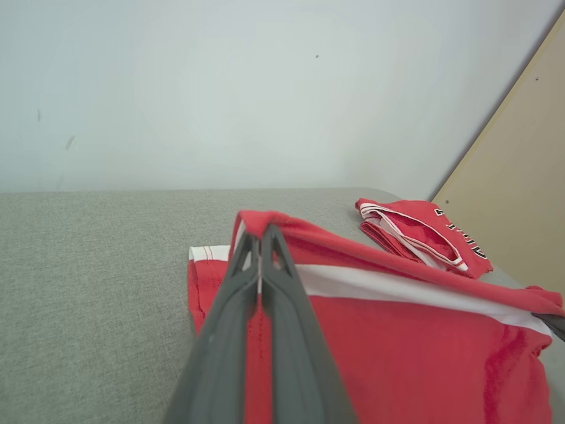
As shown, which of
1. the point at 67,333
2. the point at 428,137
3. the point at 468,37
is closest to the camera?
the point at 67,333

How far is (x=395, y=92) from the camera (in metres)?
0.69

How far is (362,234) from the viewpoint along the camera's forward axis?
0.41 m

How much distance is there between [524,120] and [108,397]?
1.26m

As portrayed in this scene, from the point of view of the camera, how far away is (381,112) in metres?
0.70

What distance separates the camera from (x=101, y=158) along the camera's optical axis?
0.39 metres

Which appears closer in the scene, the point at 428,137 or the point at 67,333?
the point at 67,333

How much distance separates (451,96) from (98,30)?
87.1 cm

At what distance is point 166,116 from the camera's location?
41.5 cm

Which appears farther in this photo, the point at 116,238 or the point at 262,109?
the point at 262,109

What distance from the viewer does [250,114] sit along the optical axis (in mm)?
501

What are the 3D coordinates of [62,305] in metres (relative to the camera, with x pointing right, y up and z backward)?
(-0.147, -0.063, -0.170)

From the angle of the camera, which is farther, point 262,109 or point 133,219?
point 262,109

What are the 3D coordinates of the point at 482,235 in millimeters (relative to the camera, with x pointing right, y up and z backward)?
(719, -86, -1050)

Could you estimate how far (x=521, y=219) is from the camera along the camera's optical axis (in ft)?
3.18

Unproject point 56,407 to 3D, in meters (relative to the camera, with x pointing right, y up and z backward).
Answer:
(-0.118, -0.103, -0.128)

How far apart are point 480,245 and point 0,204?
128.4cm

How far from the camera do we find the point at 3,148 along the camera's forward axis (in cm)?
31.3

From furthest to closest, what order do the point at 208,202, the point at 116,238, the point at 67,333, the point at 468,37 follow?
the point at 468,37, the point at 208,202, the point at 116,238, the point at 67,333

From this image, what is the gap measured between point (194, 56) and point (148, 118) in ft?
0.36

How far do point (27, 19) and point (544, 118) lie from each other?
1.27 metres

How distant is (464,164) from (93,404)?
1.25m

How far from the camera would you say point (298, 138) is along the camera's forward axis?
1.963 feet
